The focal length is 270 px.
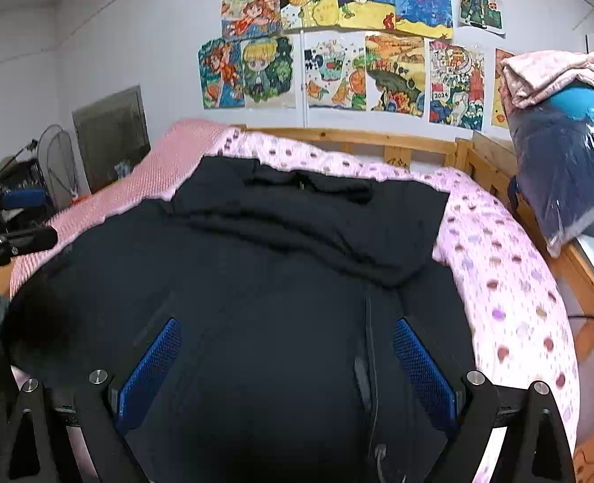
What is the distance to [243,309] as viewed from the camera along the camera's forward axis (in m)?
0.219

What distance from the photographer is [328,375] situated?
0.542ft

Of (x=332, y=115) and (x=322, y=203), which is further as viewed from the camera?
(x=332, y=115)

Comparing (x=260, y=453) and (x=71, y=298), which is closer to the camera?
(x=260, y=453)

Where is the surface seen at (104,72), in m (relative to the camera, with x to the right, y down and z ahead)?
(-1.317, -1.182, 1.271)

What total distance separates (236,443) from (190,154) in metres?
0.672

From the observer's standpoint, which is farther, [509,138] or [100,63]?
[100,63]

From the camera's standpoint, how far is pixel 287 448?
0.426ft

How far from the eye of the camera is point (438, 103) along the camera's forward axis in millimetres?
950

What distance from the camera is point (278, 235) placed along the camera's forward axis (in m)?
0.348

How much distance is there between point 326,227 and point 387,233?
0.091 metres

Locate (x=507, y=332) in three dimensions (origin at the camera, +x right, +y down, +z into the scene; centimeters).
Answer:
(22.7, 9.7, 21.7)

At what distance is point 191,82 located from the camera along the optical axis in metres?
1.202

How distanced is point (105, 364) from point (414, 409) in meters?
0.253

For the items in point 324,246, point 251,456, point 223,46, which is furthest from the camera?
point 223,46

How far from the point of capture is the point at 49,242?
0.142 m

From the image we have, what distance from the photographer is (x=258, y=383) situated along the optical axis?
0.161 meters

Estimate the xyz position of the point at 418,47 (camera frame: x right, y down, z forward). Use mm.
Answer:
(513, -802, 846)

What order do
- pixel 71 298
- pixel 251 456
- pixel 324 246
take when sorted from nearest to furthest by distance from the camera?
1. pixel 251 456
2. pixel 71 298
3. pixel 324 246

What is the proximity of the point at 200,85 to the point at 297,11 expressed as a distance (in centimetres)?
63.0

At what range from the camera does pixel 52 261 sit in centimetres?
21.5

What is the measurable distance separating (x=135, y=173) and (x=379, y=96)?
3.221ft
